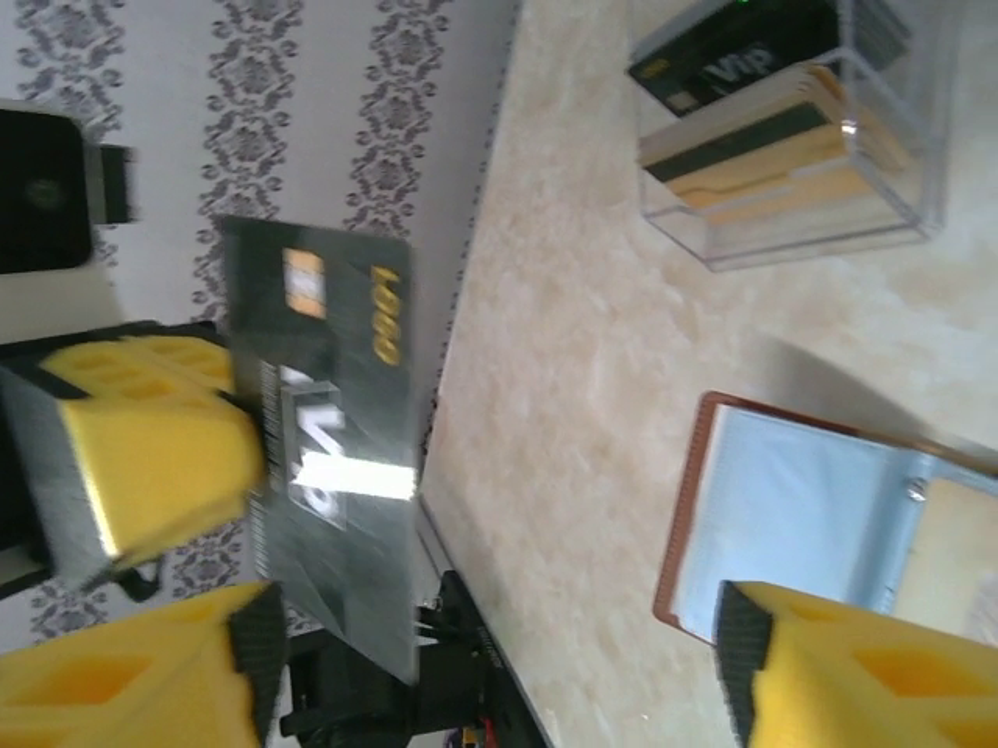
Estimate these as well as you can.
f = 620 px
### how far is the card holder at pixel [811, 516] in front of gripper along the direction its pointing
I need it in millimetres. Number only.
112

### The card holder at pixel [811, 516] sideways from the fingers: how far in millimetres? Number only. Count left as positive.
-115

